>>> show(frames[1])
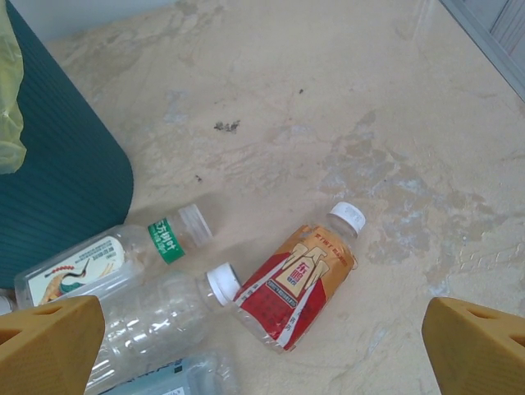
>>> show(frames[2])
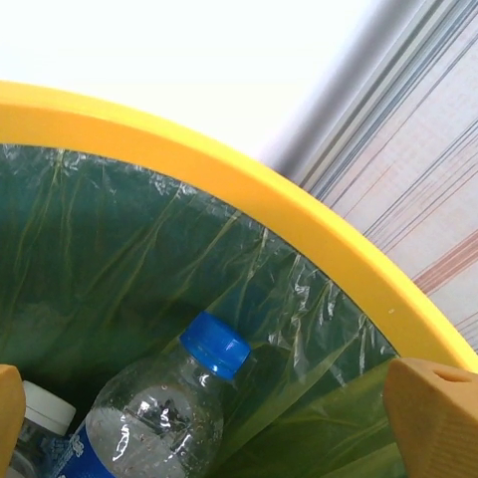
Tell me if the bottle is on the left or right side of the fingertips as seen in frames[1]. Left.
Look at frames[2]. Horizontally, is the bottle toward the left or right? Left.
